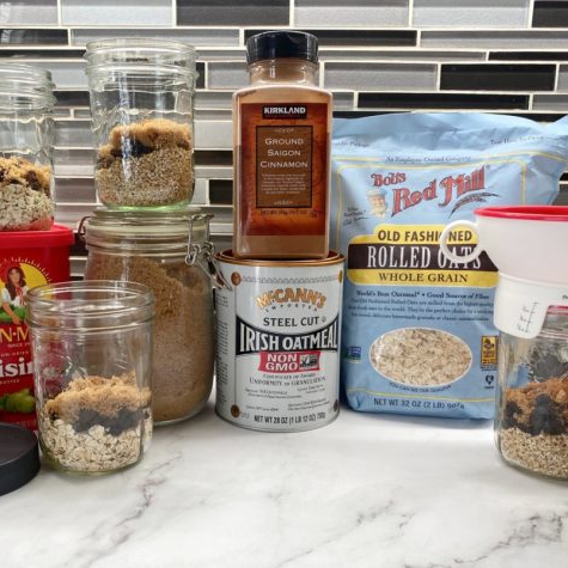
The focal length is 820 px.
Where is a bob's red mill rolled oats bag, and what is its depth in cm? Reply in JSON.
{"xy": [403, 256], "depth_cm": 69.8}
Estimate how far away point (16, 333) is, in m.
0.669
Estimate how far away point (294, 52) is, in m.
0.644
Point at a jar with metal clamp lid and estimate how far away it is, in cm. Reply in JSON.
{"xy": [175, 294], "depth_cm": 68.3}
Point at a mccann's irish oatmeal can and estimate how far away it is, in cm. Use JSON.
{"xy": [279, 342], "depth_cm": 67.0}
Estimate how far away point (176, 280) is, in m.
0.685
